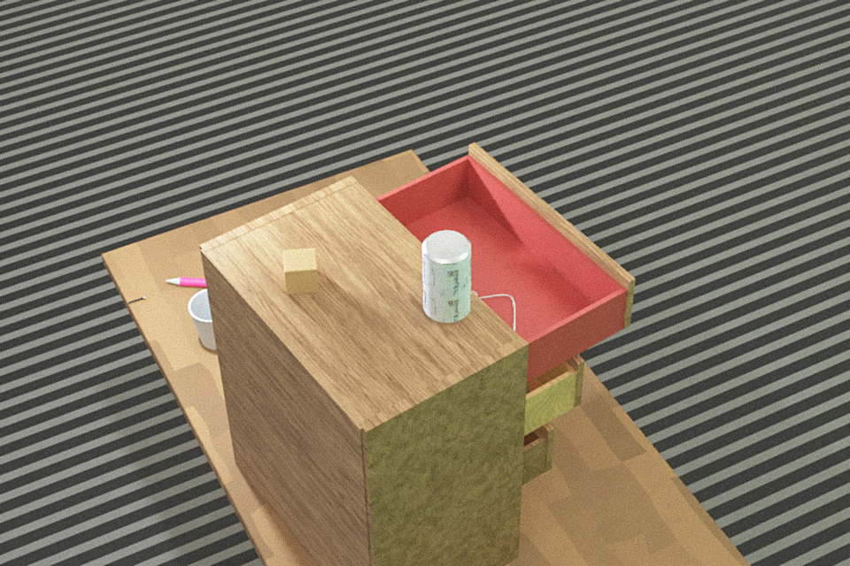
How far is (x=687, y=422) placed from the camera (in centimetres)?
350.6

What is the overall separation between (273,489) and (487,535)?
365mm

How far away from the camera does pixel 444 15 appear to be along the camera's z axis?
4720 millimetres

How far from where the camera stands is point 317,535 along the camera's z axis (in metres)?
2.317

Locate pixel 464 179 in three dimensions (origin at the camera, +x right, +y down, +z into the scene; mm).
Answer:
(64, -168, 2424)

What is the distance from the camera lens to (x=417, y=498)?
2.114 meters

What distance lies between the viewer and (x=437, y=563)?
7.404ft

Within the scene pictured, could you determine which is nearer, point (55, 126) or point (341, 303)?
point (341, 303)

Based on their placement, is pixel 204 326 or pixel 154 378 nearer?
pixel 204 326

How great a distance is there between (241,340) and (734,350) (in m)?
1.777

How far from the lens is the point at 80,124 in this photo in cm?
435.1

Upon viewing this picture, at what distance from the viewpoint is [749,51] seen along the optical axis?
4556mm

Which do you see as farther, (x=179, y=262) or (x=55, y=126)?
(x=55, y=126)

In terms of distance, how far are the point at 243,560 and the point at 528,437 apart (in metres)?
1.131

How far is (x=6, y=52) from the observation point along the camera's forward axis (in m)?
4.613

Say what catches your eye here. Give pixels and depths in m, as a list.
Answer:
- cube (300, 271): 2.100 m

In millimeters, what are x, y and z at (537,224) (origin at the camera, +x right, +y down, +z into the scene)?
(172, -90, 2304)

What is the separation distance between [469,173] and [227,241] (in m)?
0.434
